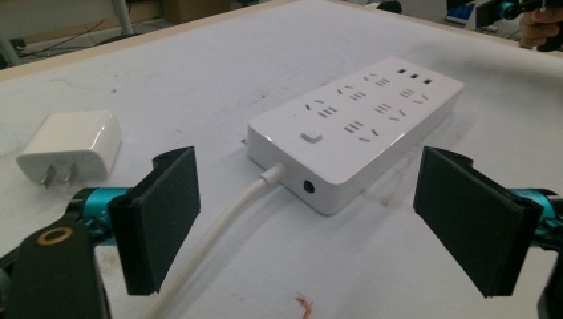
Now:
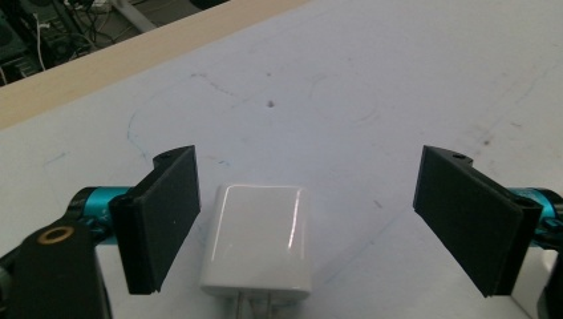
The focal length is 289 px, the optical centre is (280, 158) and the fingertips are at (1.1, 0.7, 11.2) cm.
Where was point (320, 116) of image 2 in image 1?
[150, 94]
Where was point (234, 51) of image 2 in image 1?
[92, 66]
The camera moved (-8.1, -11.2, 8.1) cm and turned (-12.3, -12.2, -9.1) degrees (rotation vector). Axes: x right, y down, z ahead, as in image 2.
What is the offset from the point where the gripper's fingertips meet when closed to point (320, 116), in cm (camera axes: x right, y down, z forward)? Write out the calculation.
In image 1: (150, 94)
Lens distortion: small
With the camera's turn undone = (150, 94) rotated by (12.3, 12.2, 9.1) degrees = (228, 16)
Shift in y = 16 - 116 = -100 px
Pixels from centre = 16 - 158 = -142 px
Depth = (focal length · move down - pixels from centre · move ahead) / shift = (289 · (-11.2) - (-142) · 8.1) / (-100) = (-3236.8 - (-1150.2)) / (-100) = -2086.6 / (-100) = 20.9 cm
Right of the camera = (x - centre x) · depth / focal length = (320 - 280) · 20.9 / 289 = 2.9 cm
Down from the camera = (y - centre y) · depth / focal length = (116 - 158) · 20.9 / 289 = -3.0 cm
From the fingertips = (right, down, depth) - fingertips = (2.9, -3.0, 20.9) - (1.1, 0.7, 11.2) = (1.8, -3.7, 9.7) cm
Between the fingers? no
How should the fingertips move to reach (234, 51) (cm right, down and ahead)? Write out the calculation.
In image 1: (92, 66)
Lens distortion: small
With the camera's turn undone = (92, 66) rotated by (12.3, 12.2, 9.1) degrees = (177, -19)
Shift in y = -19 - 51 = -70 px
Pixels from centre = -19 - 158 = -177 px
Depth = (focal length · move down - pixels from centre · move ahead) / shift = (289 · (-11.2) - (-177) · 8.1) / (-70) = (-3236.8 - (-1433.7)) / (-70) = -1803.1 / (-70) = 25.8 cm
Right of the camera = (x - centre x) · depth / focal length = (234 - 280) · 25.8 / 289 = -4.1 cm
Down from the camera = (y - centre y) · depth / focal length = (51 - 158) · 25.8 / 289 = -9.6 cm
From the fingertips = (right, down, depth) - fingertips = (-4.1, -9.6, 25.8) - (1.1, 0.7, 11.2) = (-5.2, -10.3, 14.6) cm
Between the fingers? no
